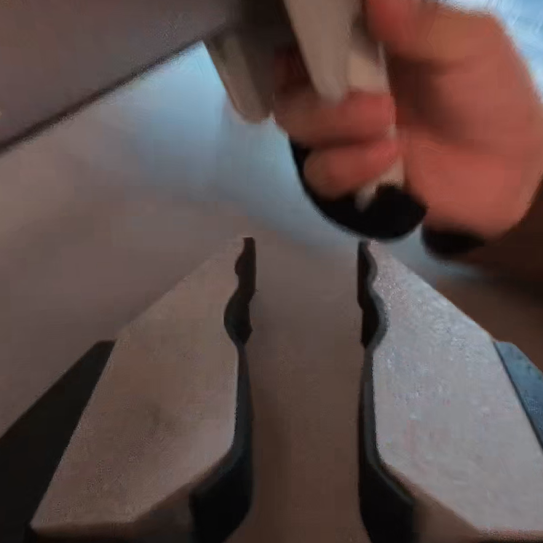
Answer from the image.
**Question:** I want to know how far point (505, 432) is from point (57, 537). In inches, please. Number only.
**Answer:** 2.5

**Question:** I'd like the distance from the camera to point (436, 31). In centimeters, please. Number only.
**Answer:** 16.6

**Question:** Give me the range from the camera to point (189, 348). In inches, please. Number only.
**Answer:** 3.7

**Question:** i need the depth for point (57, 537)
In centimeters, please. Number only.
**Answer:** 6.4

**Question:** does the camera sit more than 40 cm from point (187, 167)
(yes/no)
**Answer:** no

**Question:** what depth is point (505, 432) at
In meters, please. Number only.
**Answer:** 0.072

